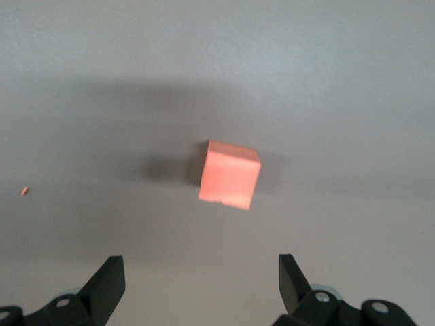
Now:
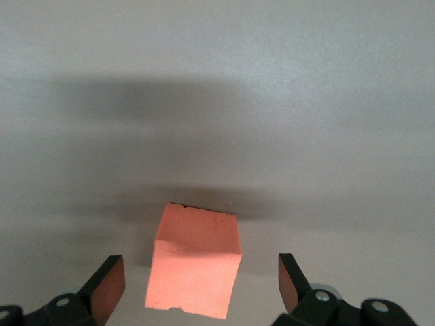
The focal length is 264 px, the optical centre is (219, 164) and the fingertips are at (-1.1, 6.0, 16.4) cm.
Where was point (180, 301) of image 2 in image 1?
[220, 194]
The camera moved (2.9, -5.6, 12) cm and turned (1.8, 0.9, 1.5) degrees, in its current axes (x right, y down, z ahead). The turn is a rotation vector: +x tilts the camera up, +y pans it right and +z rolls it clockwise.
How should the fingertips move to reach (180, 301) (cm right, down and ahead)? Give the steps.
Match in image 1: (220, 194)
Lens distortion: small
Without the rotation = (220, 194) rotated by (-1.8, -0.9, -1.5) degrees = (217, 202)
Disparity in y = 202 − 301 = -99 px
Pixels from centre = 202 − 164 = 38 px
Depth = (focal length × move down − pixels from centre × move ahead) ÷ disparity = (264 × (-5.6) − 38 × 12) ÷ (-99) = (-1478.4 − 456) ÷ (-99) = -1934.4 ÷ (-99) = 19.5 cm
Right of the camera = (x − centre x) × depth ÷ focal length = (180 − 219) × 19.5 ÷ 264 = -2.9 cm
Down from the camera = (y − centre y) × depth ÷ focal length = (301 − 164) × 19.5 ÷ 264 = 10.1 cm
Offset = (right, down, depth) − fingertips = (-2.9, 10.1, 19.5) − (-1.1, 6.0, 16.4) = (-1.8, 4.1, 3.1) cm
Between the fingers? no
